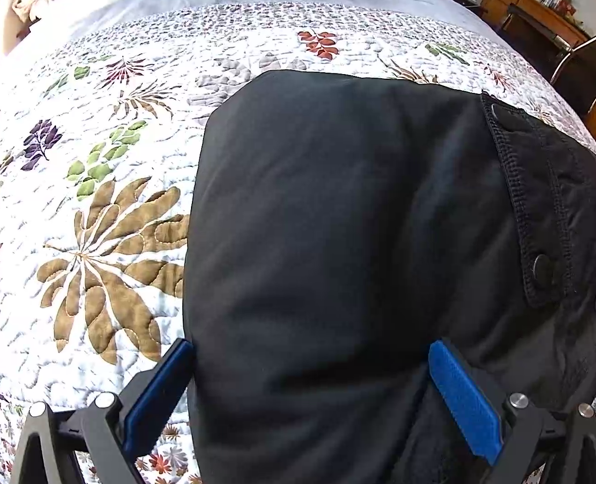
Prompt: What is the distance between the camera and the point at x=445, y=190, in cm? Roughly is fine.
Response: The point at x=445, y=190 sits about 13 centimeters away.

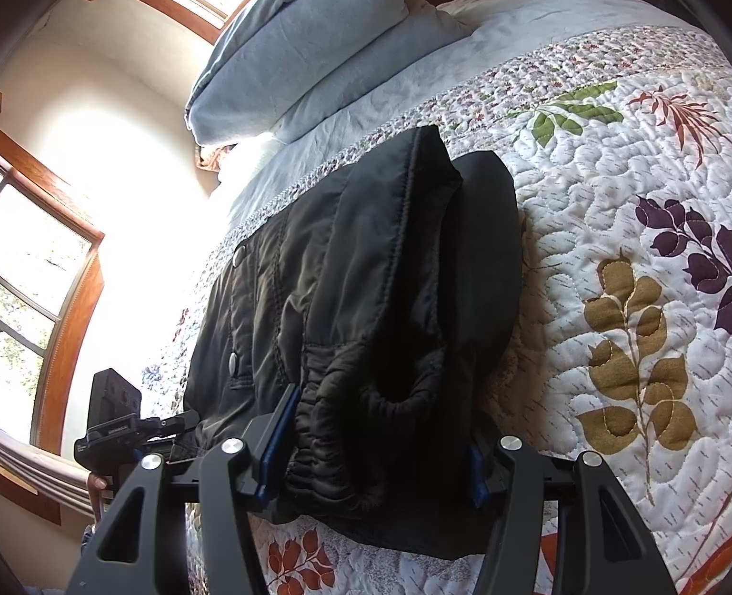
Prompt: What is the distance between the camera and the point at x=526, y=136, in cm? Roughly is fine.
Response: The point at x=526, y=136 sits about 19 centimeters away.

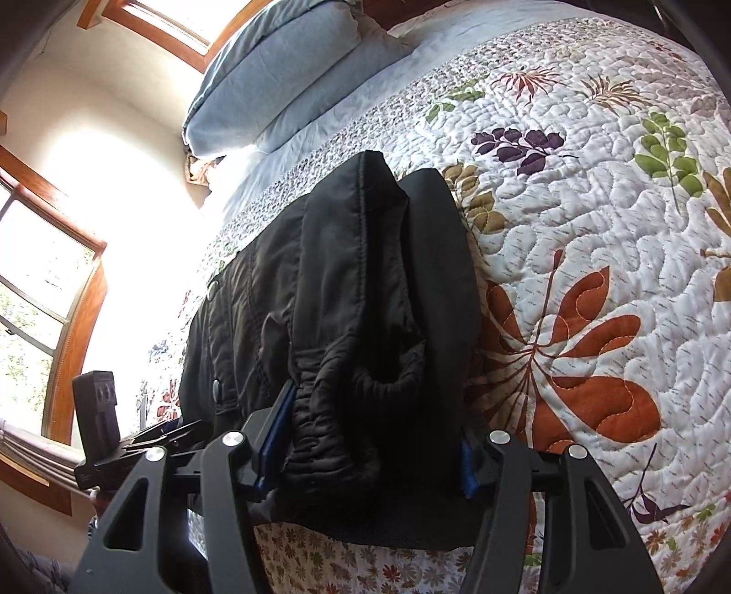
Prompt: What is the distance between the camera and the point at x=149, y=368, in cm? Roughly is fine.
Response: The point at x=149, y=368 sits about 70 centimeters away.

